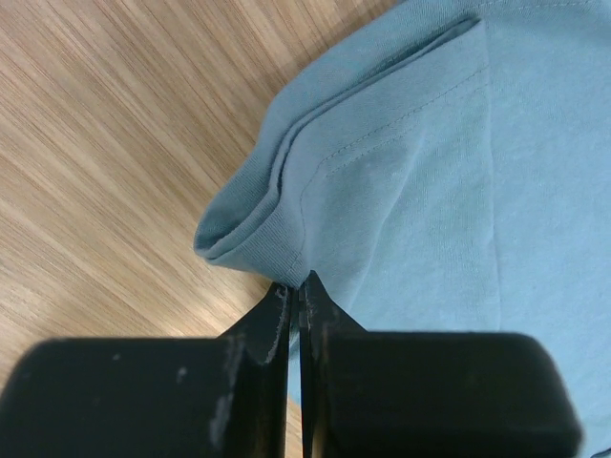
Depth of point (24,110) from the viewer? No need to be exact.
5 inches
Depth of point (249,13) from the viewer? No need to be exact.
5 inches
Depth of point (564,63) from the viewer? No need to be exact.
6 inches
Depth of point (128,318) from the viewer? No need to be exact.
7 inches
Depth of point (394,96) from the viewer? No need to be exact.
6 inches
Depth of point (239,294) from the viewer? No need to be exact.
7 inches
